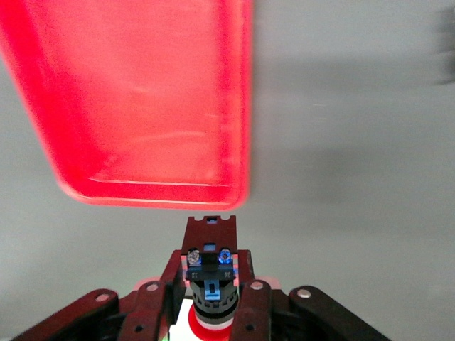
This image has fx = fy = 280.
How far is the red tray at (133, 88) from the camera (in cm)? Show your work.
True size ≈ 26.6 cm
Edge pixels: (25, 105), (249, 105)
Apparent size = 249 − 25 = 224 px
Depth = focal length × true size ÷ apparent size = 280 × 26.6 ÷ 224 = 33.2 cm
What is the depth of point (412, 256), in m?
0.443
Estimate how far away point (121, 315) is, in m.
0.106
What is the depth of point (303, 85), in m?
0.314
